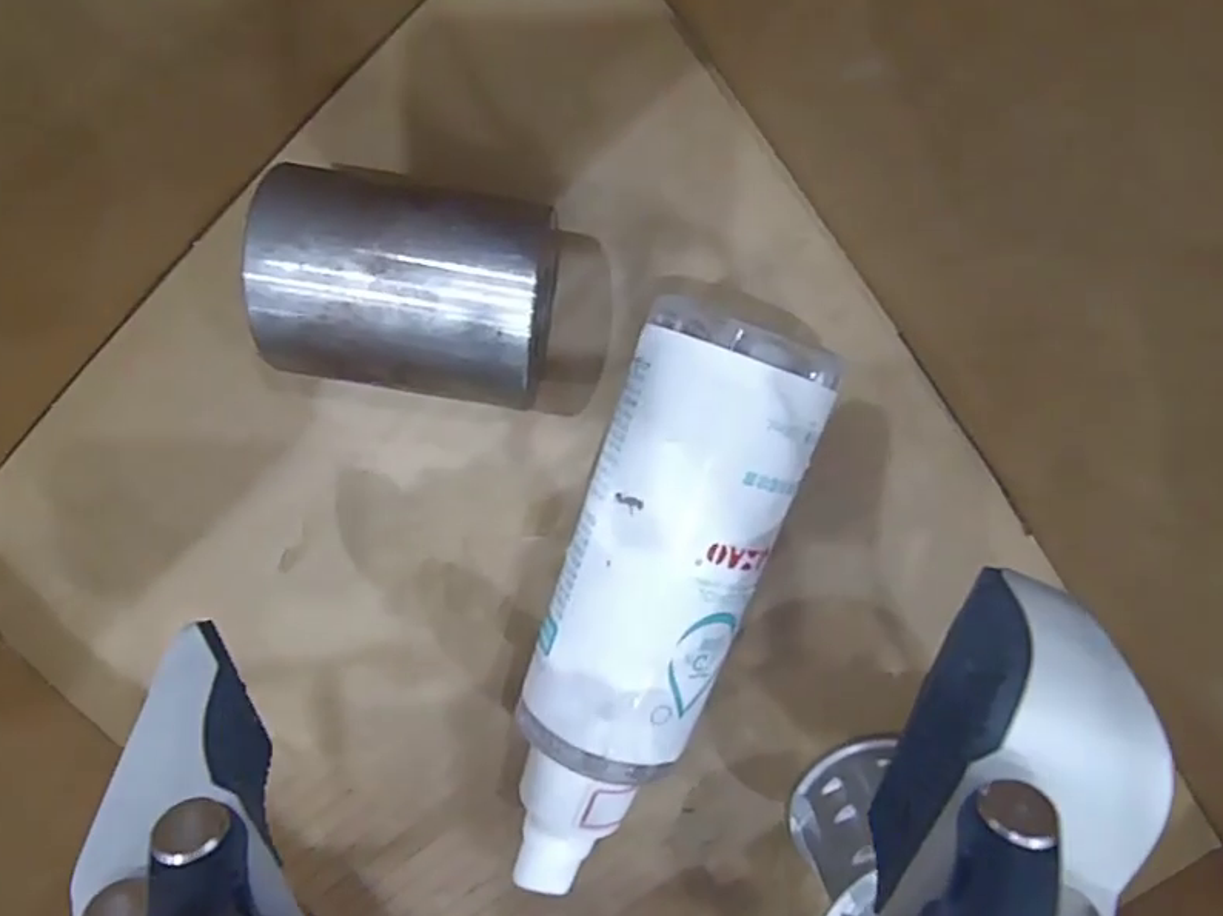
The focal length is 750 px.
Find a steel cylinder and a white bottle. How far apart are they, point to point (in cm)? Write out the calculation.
Steel cylinder: at (399, 299), depth ≈ 12.9 cm
White bottle: at (681, 541), depth ≈ 13.8 cm
Gap across the image ≈ 6.6 cm
Depth gap = 13.8 - 12.9 = 0.9 cm
Distance = √(gap across the image² + depth gap²) = √(6.6² + 0.9²) = 6.7 cm
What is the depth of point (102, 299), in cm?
14.8
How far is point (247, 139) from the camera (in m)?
0.139
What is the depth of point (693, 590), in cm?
14.1
